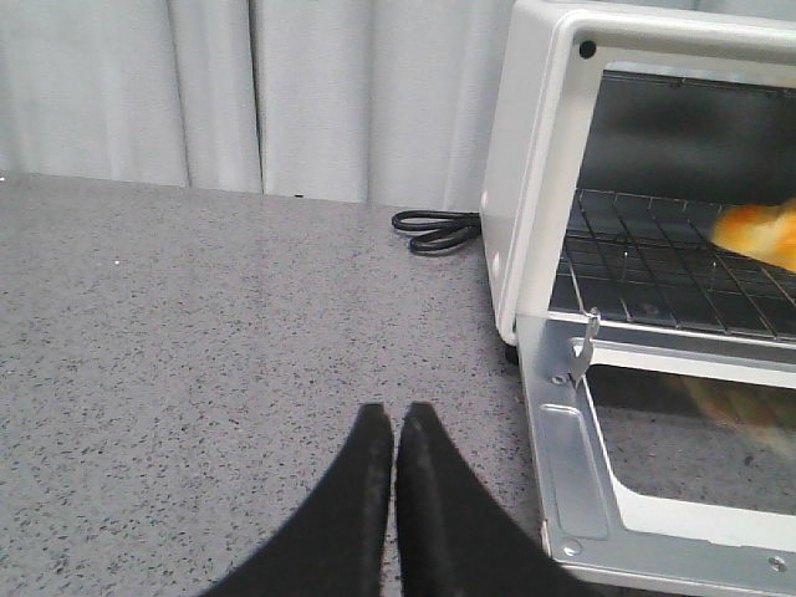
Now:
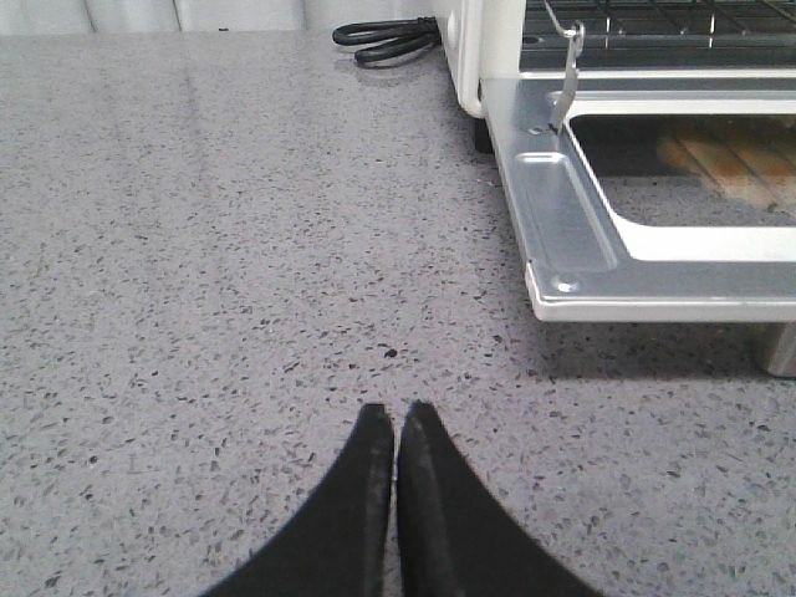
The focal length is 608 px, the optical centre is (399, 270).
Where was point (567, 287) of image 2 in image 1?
[572, 552]
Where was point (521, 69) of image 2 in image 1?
[550, 309]
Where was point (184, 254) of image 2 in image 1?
[265, 440]
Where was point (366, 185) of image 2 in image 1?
[413, 386]
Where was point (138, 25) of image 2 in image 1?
[227, 183]
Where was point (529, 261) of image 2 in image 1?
[545, 520]
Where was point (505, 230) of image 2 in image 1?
[526, 453]
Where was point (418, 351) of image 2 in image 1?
hidden
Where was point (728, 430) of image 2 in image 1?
out of view
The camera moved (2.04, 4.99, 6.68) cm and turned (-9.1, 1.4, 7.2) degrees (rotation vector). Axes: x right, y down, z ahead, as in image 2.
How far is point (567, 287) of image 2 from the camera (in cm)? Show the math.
In image 1: (572, 552)
Lens distortion: small
Corrected for the turn = (572, 552) rotated by (9.1, -1.4, -7.2) degrees = (573, 420)
Shift in y = 420 − 287 = 133 px
Pixels from centre = 420 − 270 = 150 px
Depth = (focal length × move down − pixels from centre × move ahead) ÷ shift = (608 × 4.99 − 150 × 6.68) ÷ 133 = (3033.92 − 1002) ÷ 133 = 2031.92 ÷ 133 = 15.3 cm
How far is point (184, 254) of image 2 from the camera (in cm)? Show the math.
In image 1: (265, 440)
Lens distortion: small
Corrected for the turn = (265, 440) rotated by (9.1, -1.4, -7.2) degrees = (270, 356)
Shift in y = 356 − 254 = 102 px
Pixels from centre = 356 − 270 = 86 px
Depth = (focal length × move down − pixels from centre × move ahead) ÷ shift = (608 × 4.99 − 86 × 6.68) ÷ 102 = (3033.92 − 574.48) ÷ 102 = 2459.44 ÷ 102 = 24.1 cm
